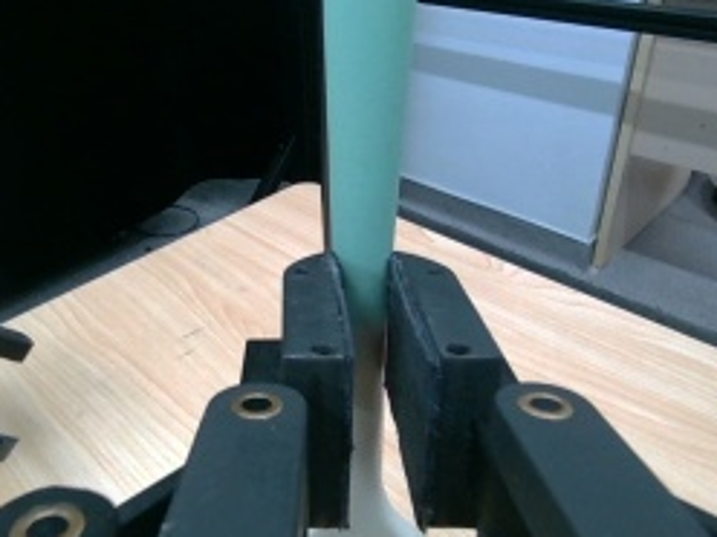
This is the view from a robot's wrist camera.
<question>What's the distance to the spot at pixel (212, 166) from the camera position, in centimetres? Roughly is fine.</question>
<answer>182 cm, roughly.</answer>
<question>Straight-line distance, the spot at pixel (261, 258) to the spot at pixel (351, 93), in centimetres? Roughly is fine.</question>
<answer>My estimate is 58 cm.</answer>
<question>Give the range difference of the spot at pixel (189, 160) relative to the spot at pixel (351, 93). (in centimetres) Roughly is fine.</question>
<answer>The gap is 166 cm.</answer>
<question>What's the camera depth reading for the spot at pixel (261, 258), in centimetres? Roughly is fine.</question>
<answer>Somewhere near 66 cm.</answer>
